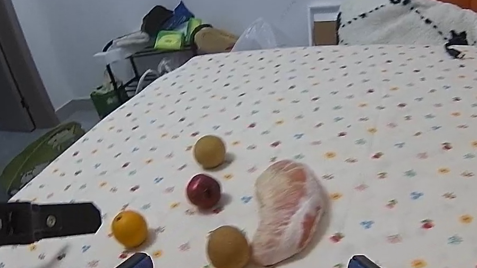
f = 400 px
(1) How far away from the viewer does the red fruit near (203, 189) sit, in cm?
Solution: 27.0 cm
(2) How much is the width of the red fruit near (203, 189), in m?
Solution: 0.024 m
